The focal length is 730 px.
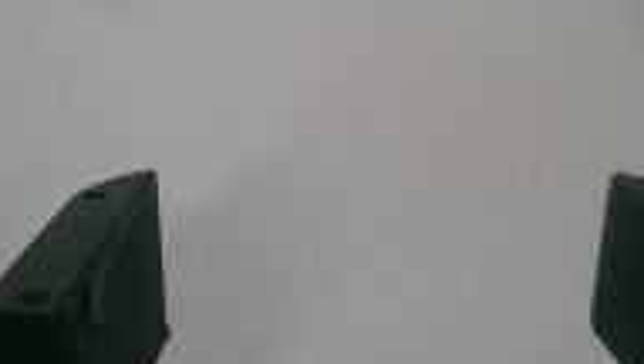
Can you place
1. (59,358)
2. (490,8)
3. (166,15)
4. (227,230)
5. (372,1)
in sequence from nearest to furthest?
(59,358) < (227,230) < (166,15) < (372,1) < (490,8)

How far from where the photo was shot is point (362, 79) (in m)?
0.218

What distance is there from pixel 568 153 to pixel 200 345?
0.446 ft

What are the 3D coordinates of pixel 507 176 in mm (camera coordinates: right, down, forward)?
(55, -1, 219)

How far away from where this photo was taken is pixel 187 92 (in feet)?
0.632

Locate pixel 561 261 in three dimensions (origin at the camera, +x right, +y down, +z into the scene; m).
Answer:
(0.068, 0.023, 0.210)

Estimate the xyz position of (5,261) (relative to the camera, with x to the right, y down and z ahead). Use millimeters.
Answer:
(-68, 17, 153)

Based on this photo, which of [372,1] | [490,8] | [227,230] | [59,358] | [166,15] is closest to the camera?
[59,358]

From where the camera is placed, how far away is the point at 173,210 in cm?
17.4

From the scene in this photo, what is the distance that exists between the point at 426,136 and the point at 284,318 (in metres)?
0.075

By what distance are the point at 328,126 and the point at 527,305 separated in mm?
73

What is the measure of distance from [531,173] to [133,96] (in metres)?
0.119

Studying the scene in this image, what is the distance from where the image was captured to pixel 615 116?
25.2cm

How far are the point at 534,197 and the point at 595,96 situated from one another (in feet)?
0.189

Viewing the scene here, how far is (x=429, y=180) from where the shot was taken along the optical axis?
0.681 feet

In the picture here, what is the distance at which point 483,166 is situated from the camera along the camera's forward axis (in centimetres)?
21.8

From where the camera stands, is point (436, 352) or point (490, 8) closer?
point (436, 352)

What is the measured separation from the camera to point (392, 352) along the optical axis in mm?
175

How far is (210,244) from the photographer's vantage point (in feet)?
0.567

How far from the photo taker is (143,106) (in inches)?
7.30

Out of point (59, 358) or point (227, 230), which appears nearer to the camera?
point (59, 358)

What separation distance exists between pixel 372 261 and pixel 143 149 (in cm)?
6.4

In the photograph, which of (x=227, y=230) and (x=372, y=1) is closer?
(x=227, y=230)
